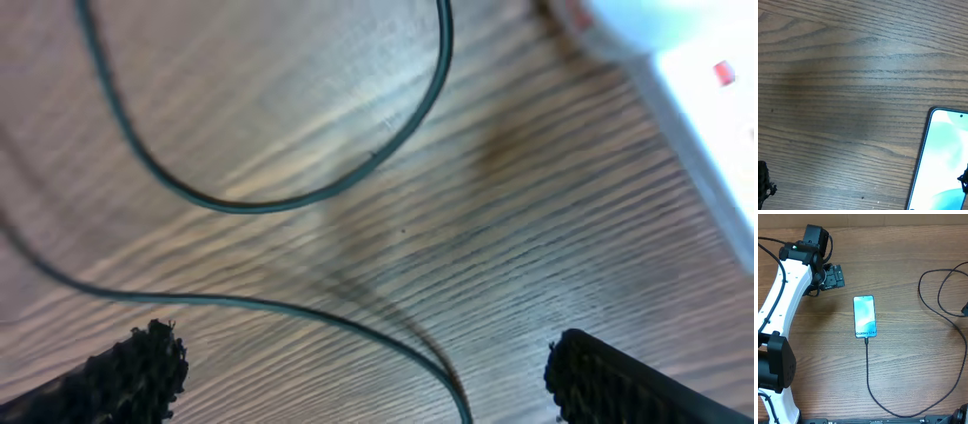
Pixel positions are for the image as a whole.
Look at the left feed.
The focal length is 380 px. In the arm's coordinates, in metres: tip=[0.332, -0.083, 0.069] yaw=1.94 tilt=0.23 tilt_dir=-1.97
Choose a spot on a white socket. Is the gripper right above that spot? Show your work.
White socket: pixel (695, 106)
Spot straight below the gripper: (403, 243)
Error right in the picture ≈ 0.089 m
Error up in the picture ≈ 0.059 m
Picture right, in the arm's axes = (cos(yaw), sin(yaw)) = (cos(1.94), sin(1.94)) = (-0.361, 0.933)
Picture up, in the arm's axes = (-sin(yaw), cos(yaw)) = (-0.933, -0.361)
Move = error right * picture right + error up * picture up = 0.089 * (-0.361, 0.933) + 0.059 * (-0.933, -0.361) = (-0.087, 0.062) m
Goal = tip + move = (0.332, -0.083) + (-0.087, 0.062) = (0.245, -0.021) m
Distance to move = sqrt((-0.087)^2 + 0.062^2) = 0.107 m
Lined up (within 0.02 m)? 0.107 >= 0.02, so no
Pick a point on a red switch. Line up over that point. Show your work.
Red switch: pixel (722, 72)
Spot straight below the gripper: (403, 243)
Error right in the picture ≈ 0.093 m
Error up in the picture ≈ 0.069 m
Picture right, in the arm's axes = (cos(yaw), sin(yaw)) = (cos(1.94), sin(1.94)) = (-0.361, 0.933)
Picture up, in the arm's axes = (-sin(yaw), cos(yaw)) = (-0.933, -0.361)
Move = error right * picture right + error up * picture up = 0.093 * (-0.361, 0.933) + 0.069 * (-0.933, -0.361) = (-0.098, 0.062) m
Goal = tip + move = (0.332, -0.083) + (-0.098, 0.062) = (0.234, -0.021) m
Distance to move = sqrt((-0.098)^2 + 0.062^2) = 0.116 m
Lined up already (within 0.02 m)? 0.116 >= 0.02, so no
